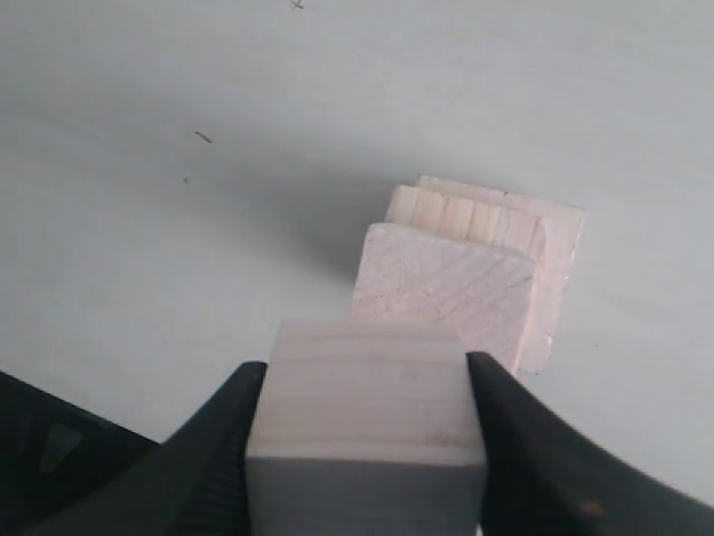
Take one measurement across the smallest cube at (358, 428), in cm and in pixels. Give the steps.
True size ≈ 4.1 cm
Endpoints: (252, 428), (479, 428)
Size in pixels = 479 − 252 = 227 px
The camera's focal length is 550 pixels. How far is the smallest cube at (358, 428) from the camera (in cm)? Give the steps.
Distance from the camera = focal length × true size ÷ size in pixels = 550 × 4.1 ÷ 227 = 9.9 cm
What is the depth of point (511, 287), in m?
0.153
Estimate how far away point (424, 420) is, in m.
0.102
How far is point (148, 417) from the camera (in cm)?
40.1
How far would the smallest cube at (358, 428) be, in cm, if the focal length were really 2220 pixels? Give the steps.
Distance from the camera = focal length × true size ÷ size in pixels = 2220 × 4.1 ÷ 227 = 40.1 cm
